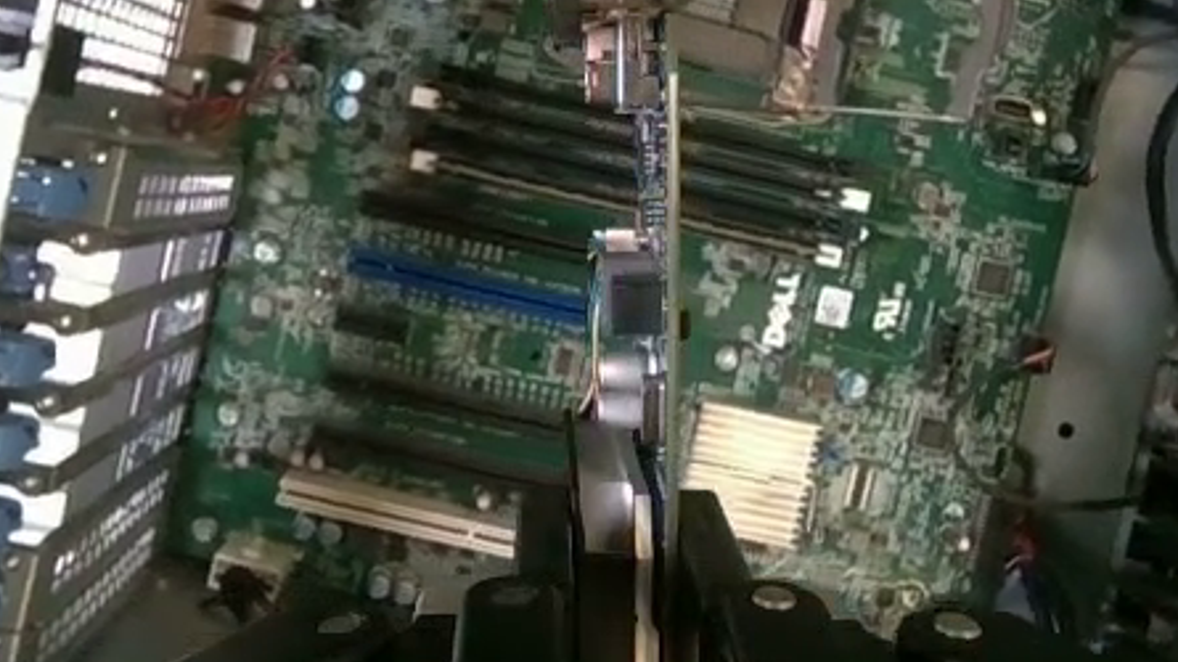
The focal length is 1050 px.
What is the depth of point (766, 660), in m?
0.093
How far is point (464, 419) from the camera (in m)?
0.360
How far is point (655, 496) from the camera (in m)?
0.140
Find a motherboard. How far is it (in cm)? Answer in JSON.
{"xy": [874, 213], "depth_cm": 36.1}
